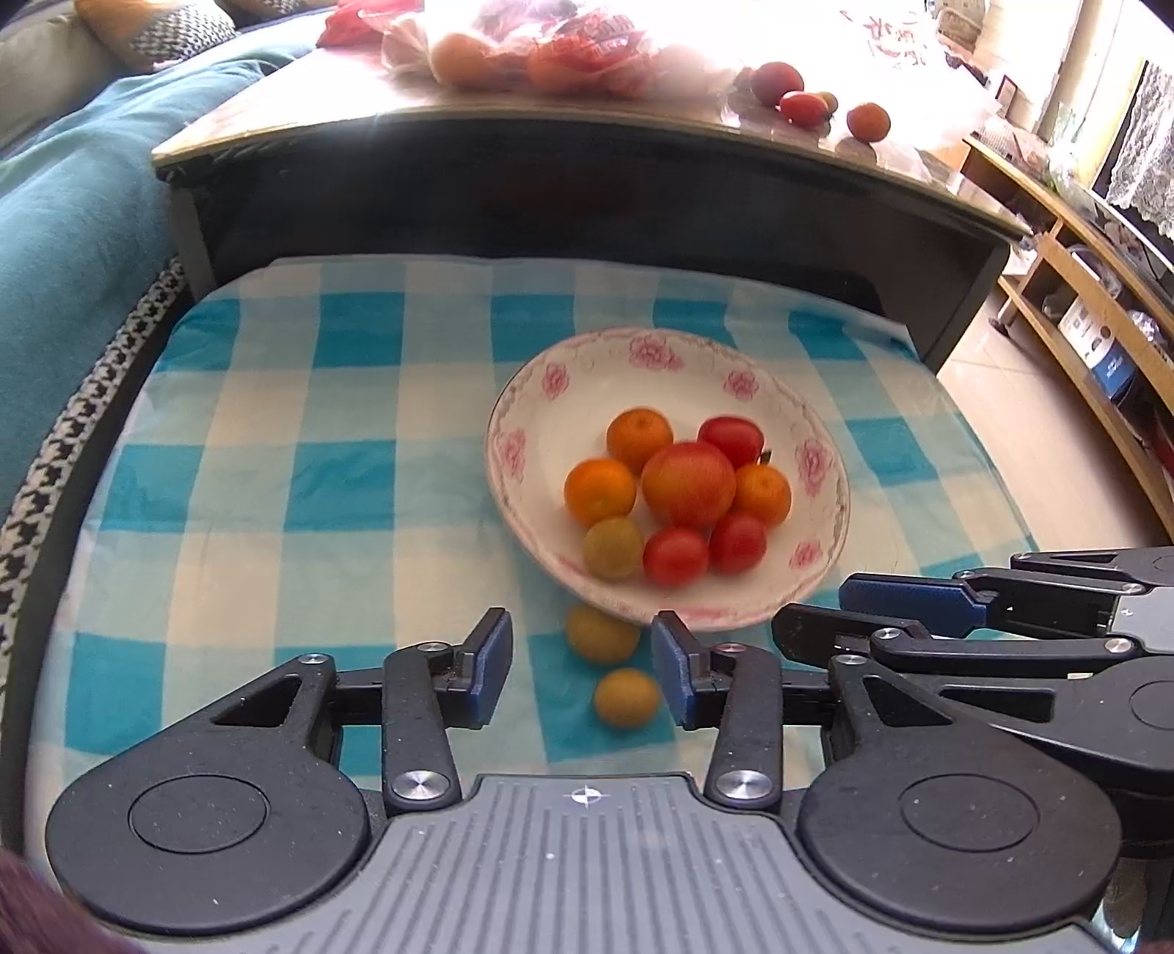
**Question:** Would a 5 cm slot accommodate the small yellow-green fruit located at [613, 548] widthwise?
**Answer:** yes

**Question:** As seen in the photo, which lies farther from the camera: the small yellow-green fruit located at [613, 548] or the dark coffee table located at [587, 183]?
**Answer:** The dark coffee table is further away.

